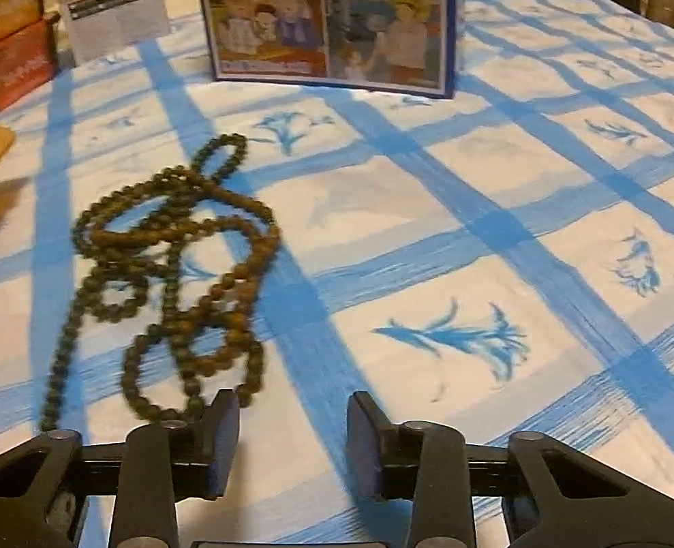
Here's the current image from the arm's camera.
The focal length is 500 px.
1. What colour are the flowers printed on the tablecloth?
The printed flowers are blue.
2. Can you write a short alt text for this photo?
A robot gripper reaches over a patterned tablecloth towards a tangled string of beads, with a framed illustration behind.
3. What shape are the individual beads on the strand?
The beads are round.
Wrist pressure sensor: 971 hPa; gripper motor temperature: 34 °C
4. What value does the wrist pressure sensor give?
The wrist pressure sensor reads 971 hPa.
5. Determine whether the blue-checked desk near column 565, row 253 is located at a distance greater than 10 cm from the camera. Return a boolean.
true
